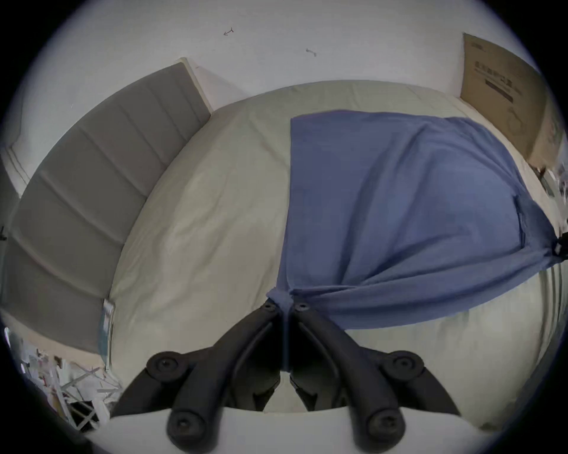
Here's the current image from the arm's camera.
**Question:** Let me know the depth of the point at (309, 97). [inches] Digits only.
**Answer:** 18.3

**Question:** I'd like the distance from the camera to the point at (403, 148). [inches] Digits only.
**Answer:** 8.6

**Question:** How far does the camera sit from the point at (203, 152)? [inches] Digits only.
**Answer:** 16.4

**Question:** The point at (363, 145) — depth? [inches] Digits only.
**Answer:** 9.9

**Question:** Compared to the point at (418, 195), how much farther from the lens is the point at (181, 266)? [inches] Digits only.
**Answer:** 1.9

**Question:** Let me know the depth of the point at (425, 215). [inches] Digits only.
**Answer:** 6.4

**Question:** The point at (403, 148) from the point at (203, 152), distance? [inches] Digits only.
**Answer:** 19.1

